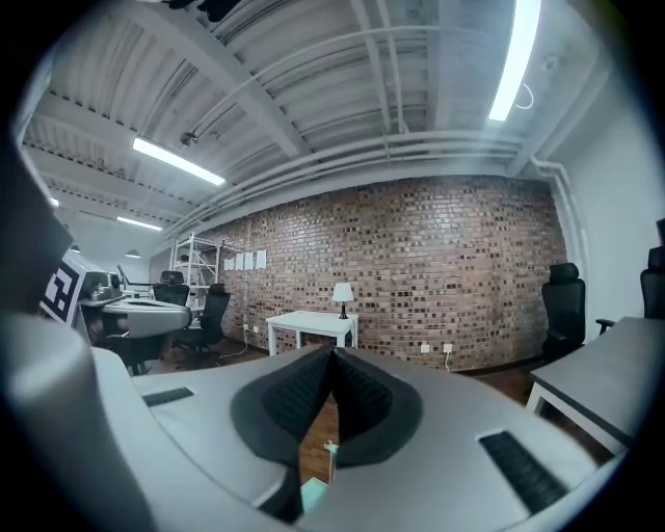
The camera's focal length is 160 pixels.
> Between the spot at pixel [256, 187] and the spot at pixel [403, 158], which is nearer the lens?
The spot at pixel [403, 158]
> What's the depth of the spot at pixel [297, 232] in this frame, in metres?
2.10 m
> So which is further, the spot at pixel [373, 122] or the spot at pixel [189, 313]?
The spot at pixel [189, 313]
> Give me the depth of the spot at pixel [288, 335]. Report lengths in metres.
1.97 m
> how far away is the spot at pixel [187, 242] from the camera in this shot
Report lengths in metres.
2.22 m
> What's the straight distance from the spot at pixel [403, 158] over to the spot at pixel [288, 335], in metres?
2.62 m
